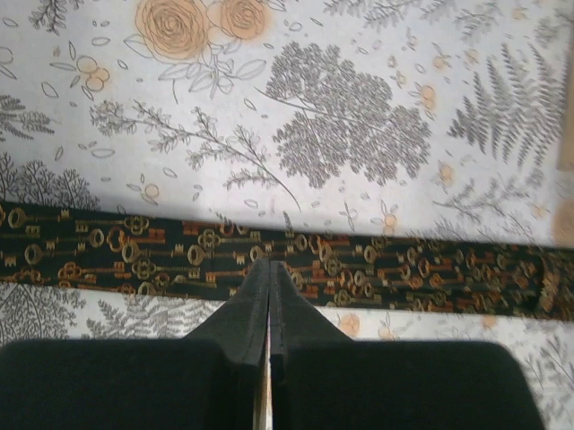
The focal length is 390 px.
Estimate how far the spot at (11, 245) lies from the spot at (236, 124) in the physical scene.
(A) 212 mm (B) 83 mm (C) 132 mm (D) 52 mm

(C) 132 mm

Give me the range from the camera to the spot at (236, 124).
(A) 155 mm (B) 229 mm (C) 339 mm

(B) 229 mm

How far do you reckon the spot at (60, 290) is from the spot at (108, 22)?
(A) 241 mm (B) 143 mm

(B) 143 mm

